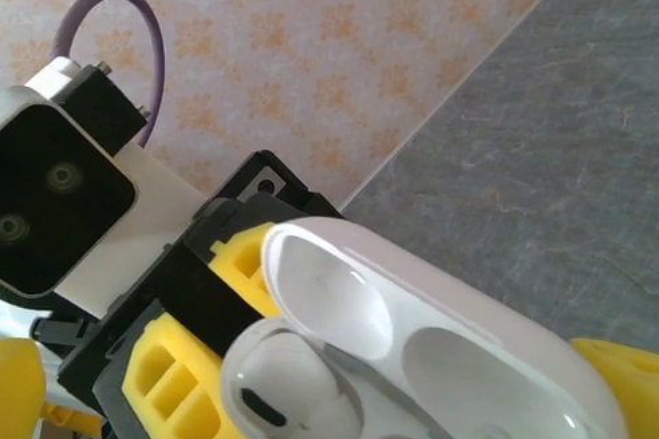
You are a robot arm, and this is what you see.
> How far apart are the jaw tips and the case? Measure in cm.
3.0
> How far is the earbud at (294, 398) from where the picture was taken? Measure in cm.
8.1
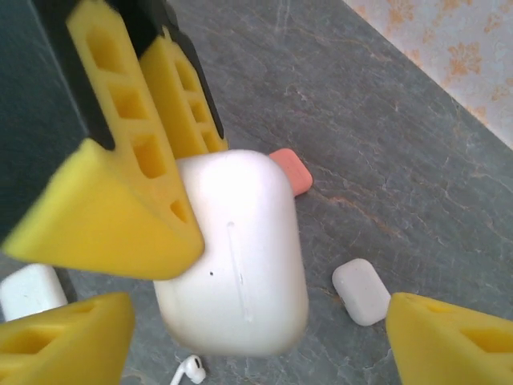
> How far apart are the jaw tips and the white earbud? Measure in cm.
20.5
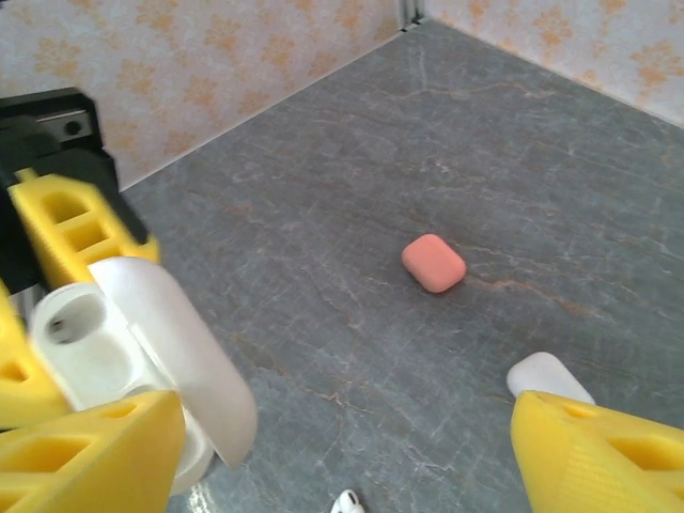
> How far apart are the jaw tips and the white earbud? Measure in cm.
25.1
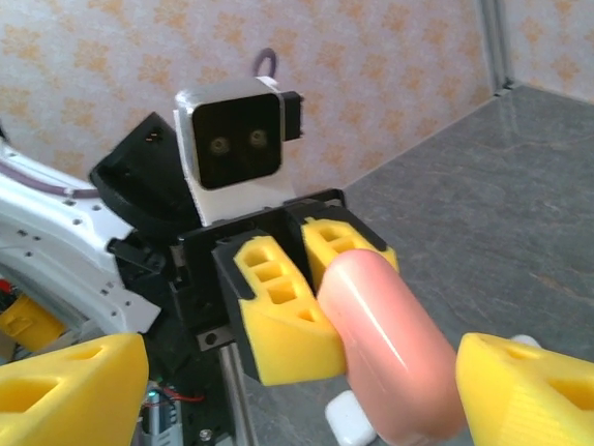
> How far apart are the jaw tips and the pink case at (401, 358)? Measure in cm.
3.4
